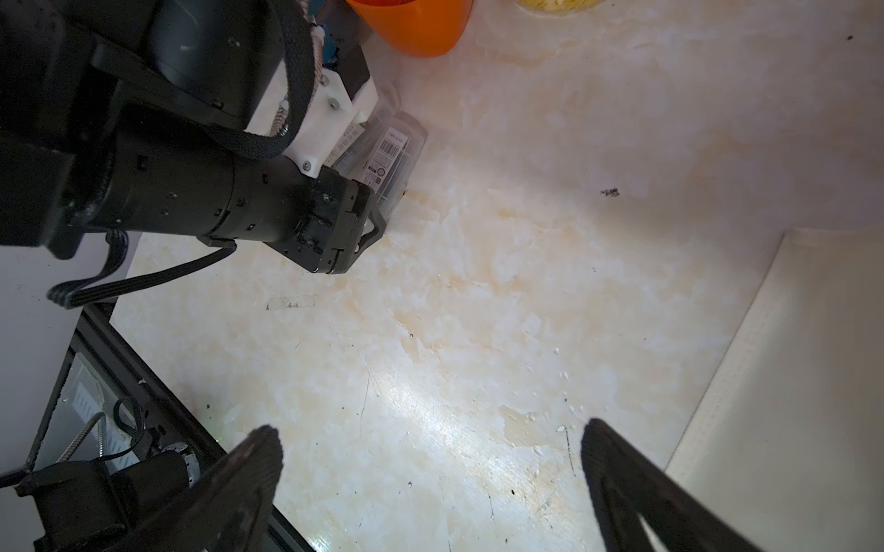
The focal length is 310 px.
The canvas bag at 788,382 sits 8 inches from the camera.
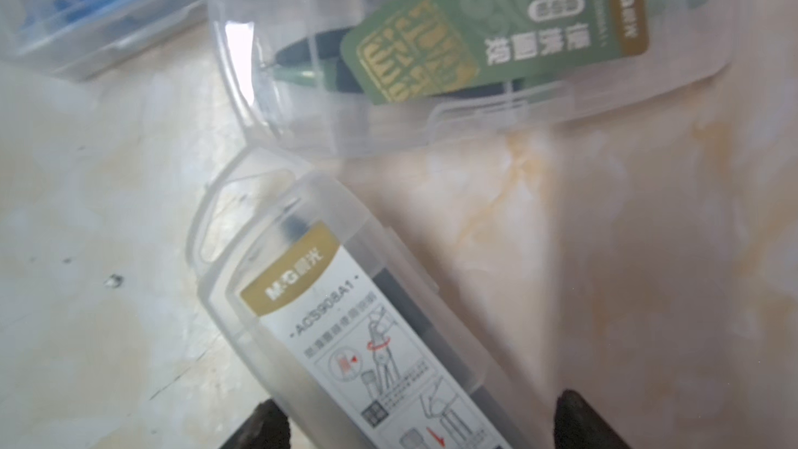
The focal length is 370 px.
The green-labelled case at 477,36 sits 3 inches from the camera.
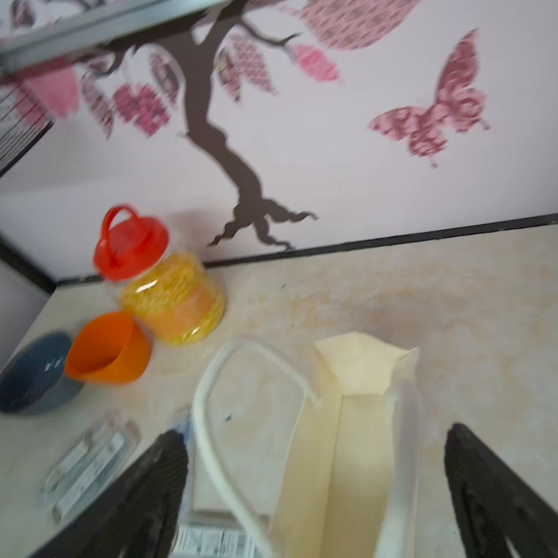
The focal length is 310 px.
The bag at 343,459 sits 16 inches from the camera.
